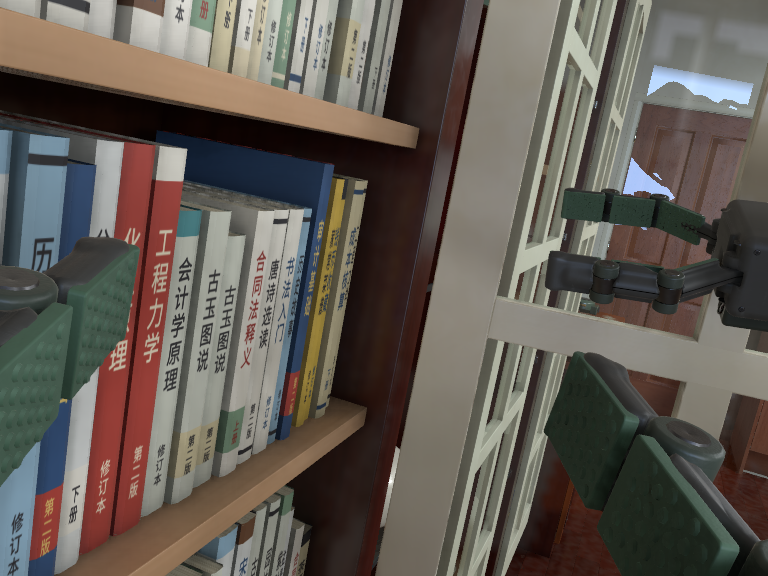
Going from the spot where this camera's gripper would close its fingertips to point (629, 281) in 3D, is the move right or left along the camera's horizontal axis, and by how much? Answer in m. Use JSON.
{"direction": "right", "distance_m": 0.166}

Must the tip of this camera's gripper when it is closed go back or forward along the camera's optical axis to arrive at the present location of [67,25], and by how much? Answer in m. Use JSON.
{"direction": "forward", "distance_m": 0.141}

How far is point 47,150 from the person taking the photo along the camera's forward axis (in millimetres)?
315

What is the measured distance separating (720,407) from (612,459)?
0.575 meters

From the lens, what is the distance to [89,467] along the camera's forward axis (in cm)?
41.0

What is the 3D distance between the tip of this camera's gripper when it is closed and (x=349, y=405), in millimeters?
577

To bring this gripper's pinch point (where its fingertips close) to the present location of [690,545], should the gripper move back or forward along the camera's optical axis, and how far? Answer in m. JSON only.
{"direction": "back", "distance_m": 0.047}

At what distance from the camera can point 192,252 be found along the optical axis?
1.479 ft

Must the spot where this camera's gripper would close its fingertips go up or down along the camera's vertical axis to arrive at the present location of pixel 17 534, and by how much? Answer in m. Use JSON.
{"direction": "down", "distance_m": 0.103}

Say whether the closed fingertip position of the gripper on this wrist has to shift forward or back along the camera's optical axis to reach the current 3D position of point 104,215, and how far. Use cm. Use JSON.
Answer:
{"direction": "forward", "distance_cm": 19.8}

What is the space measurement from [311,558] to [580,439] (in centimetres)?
68.0

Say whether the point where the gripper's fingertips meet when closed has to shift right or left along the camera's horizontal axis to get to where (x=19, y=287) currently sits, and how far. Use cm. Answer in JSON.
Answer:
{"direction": "left", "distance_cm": 5.8}

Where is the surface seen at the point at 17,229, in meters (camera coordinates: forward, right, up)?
(0.316, -0.161, 0.026)

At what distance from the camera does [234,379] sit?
1.727 ft

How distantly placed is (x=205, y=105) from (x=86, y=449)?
0.199 metres

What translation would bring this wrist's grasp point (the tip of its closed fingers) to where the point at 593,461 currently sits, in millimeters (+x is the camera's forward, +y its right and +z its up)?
(-10, 54, -21)

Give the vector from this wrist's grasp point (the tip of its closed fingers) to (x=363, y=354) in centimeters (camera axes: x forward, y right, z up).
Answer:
(56.6, -1.4, -5.0)

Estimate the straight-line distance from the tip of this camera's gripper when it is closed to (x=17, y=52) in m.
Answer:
0.189

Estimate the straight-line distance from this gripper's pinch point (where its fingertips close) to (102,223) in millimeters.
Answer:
246

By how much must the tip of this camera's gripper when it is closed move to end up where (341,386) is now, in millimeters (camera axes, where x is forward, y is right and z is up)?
(579, -37, -85)
